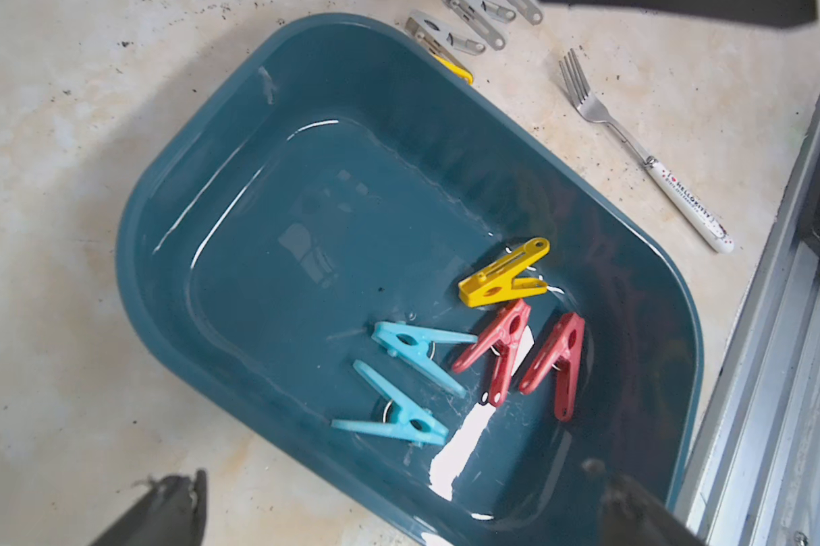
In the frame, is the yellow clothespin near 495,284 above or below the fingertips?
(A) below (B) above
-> B
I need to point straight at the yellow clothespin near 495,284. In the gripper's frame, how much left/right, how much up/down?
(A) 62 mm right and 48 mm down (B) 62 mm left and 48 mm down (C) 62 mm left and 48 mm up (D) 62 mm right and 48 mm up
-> A
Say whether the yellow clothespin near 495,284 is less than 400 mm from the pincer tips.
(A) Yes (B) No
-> A
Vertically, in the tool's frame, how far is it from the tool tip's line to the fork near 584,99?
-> 18 mm up.
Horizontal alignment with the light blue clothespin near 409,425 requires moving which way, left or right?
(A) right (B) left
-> A
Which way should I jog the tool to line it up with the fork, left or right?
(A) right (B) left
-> A
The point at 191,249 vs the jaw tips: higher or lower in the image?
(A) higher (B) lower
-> A
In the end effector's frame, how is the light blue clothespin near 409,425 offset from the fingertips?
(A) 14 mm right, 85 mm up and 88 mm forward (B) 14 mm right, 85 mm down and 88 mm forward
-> B
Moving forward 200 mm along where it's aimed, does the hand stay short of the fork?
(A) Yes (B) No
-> A
